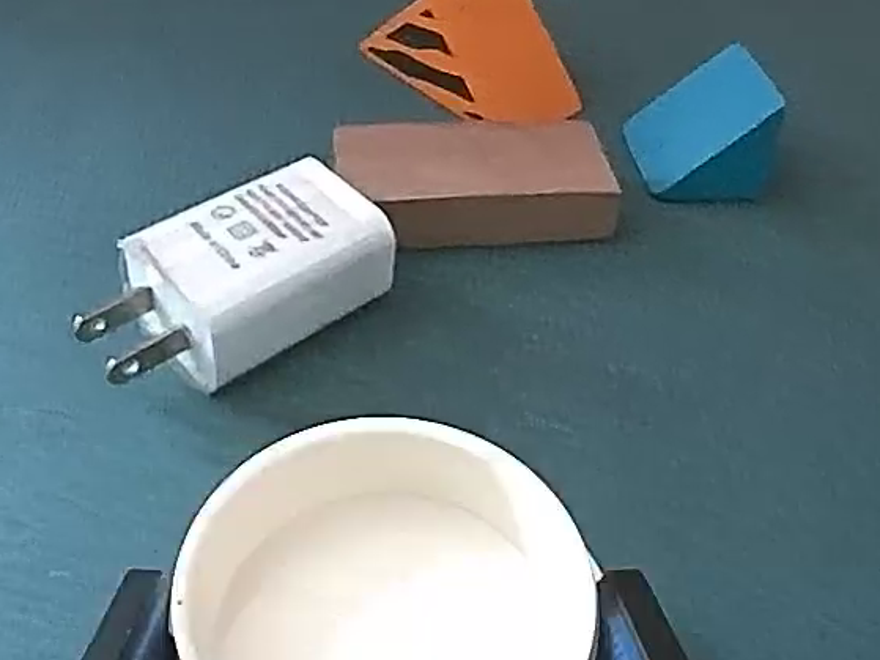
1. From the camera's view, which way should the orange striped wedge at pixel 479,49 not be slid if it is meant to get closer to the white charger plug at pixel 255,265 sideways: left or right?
right
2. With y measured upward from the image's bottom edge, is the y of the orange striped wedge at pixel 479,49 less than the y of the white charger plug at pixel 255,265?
no
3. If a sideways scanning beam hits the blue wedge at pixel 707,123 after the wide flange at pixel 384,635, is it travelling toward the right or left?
right
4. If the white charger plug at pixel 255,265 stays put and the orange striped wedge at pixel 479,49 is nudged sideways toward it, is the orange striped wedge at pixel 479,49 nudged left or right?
left
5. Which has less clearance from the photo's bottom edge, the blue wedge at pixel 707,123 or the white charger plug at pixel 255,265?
the white charger plug
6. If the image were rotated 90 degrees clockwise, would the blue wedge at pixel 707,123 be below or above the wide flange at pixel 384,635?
below
